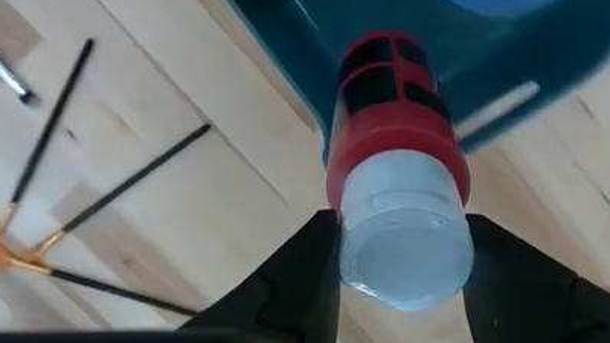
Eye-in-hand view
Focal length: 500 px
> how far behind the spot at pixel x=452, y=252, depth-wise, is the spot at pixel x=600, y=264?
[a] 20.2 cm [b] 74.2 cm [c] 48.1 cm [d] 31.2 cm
a
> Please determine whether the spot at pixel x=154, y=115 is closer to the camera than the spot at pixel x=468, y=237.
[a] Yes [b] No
b
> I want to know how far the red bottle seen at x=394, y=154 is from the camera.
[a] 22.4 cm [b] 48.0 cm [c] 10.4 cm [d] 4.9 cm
c
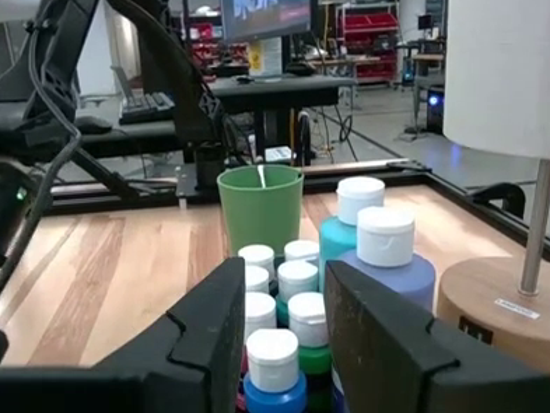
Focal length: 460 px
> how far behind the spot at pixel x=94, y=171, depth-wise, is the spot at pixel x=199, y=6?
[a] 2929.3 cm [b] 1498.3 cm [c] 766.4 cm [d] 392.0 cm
d
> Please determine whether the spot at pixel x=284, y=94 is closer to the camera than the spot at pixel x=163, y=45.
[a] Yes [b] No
b
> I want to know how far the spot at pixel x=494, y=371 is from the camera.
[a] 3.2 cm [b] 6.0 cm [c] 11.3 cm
b
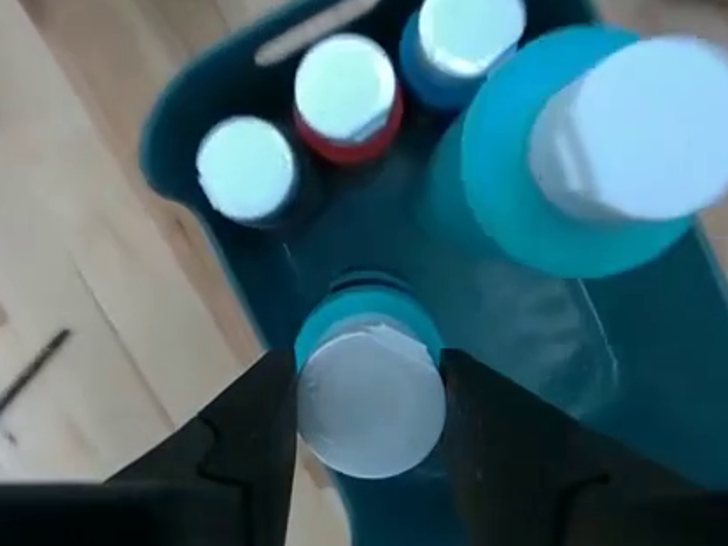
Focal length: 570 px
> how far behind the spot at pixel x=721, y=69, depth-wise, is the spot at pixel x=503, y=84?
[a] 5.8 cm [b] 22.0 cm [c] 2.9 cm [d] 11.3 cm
c
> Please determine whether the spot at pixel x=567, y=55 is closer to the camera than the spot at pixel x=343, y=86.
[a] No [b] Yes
b
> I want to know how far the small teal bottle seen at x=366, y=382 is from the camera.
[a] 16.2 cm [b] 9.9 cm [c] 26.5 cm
b
